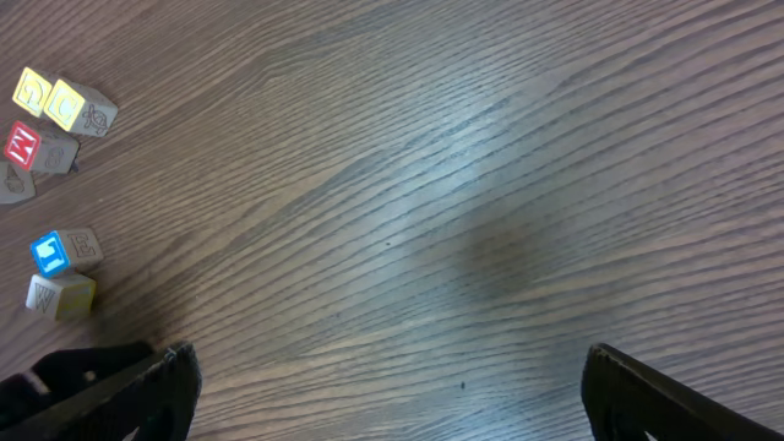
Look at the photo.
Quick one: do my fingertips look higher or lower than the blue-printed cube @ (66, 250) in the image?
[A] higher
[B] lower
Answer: B
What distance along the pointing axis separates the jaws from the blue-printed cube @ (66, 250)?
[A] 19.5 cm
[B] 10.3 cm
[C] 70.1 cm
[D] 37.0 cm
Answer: A
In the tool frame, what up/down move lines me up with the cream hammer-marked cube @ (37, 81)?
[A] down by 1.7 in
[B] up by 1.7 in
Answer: B
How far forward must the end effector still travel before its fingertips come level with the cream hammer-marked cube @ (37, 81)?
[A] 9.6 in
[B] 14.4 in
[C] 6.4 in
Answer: A
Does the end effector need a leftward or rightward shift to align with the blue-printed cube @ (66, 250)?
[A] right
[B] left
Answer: B
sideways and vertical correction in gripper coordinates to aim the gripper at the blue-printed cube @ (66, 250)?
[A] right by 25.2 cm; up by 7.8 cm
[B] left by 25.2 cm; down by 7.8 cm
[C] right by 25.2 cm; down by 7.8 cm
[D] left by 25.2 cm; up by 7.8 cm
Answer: B
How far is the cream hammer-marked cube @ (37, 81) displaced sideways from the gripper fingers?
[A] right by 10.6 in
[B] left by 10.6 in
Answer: B
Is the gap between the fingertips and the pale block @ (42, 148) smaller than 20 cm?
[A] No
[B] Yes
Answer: A
